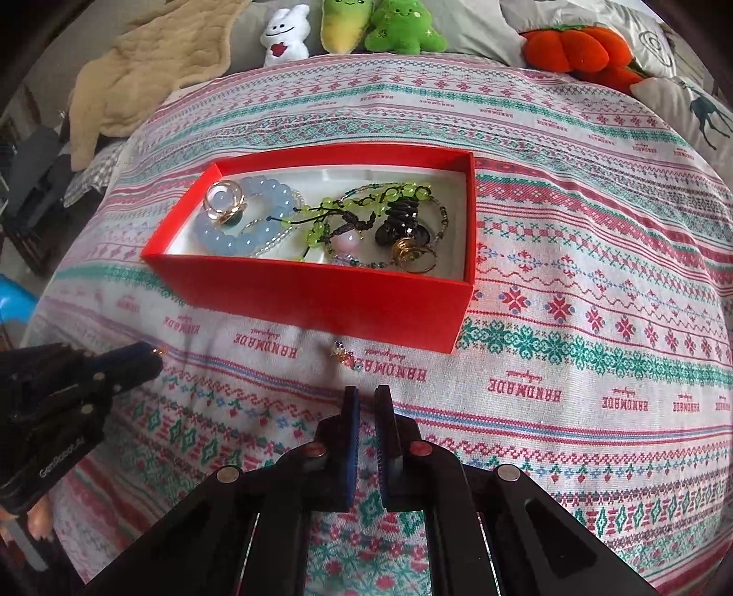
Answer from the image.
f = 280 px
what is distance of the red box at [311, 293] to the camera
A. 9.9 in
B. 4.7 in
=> B.
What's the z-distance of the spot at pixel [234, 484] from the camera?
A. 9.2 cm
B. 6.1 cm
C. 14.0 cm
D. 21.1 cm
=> B.
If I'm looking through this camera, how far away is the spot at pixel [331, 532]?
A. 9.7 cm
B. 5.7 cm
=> A.
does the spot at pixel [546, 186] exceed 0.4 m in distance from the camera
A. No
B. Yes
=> A.
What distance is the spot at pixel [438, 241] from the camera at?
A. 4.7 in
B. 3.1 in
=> A.
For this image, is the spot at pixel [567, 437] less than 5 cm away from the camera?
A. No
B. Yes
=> A.
